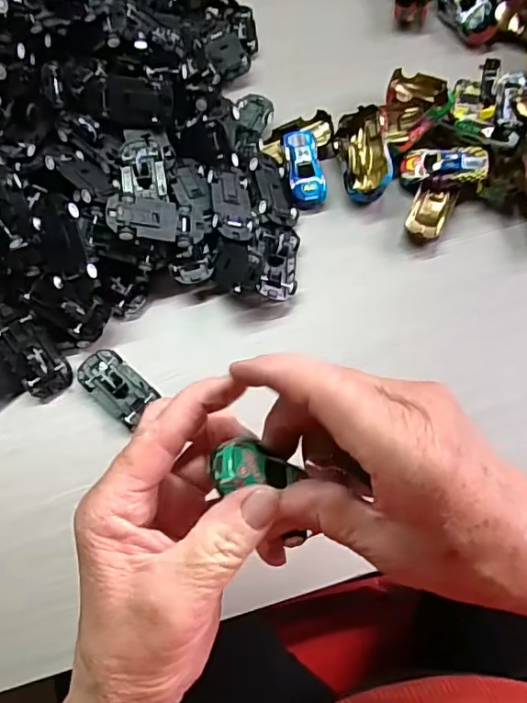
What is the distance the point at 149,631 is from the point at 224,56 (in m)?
0.447

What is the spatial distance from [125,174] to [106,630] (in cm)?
30.2

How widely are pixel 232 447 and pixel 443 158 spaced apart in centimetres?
30.1

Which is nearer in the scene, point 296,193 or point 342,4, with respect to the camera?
point 296,193

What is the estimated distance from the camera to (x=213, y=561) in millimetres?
200

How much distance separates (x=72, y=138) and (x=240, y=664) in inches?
16.85

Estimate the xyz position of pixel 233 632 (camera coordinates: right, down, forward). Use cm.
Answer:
(-2.5, 23.1, 45.8)

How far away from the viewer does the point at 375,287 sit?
1.319 feet

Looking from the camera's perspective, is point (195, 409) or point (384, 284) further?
point (384, 284)

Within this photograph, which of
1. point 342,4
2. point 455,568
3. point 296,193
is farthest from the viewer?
point 342,4

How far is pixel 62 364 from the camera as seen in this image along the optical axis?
0.373m

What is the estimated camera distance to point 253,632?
46.2cm

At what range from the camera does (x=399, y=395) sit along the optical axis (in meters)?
0.196

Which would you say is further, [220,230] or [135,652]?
[220,230]

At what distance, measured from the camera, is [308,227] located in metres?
0.417

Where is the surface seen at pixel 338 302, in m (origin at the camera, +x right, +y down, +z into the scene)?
(0.053, -0.035, 0.396)

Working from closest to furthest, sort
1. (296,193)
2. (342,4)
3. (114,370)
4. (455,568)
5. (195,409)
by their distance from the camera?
(455,568) < (195,409) < (114,370) < (296,193) < (342,4)

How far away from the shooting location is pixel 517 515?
0.191 m

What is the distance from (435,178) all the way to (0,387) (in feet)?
1.126

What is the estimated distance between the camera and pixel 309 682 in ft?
1.502

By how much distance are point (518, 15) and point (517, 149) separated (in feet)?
0.492

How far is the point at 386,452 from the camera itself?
0.594 ft

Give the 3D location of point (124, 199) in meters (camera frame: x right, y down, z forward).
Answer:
(-0.093, -0.101, 0.372)
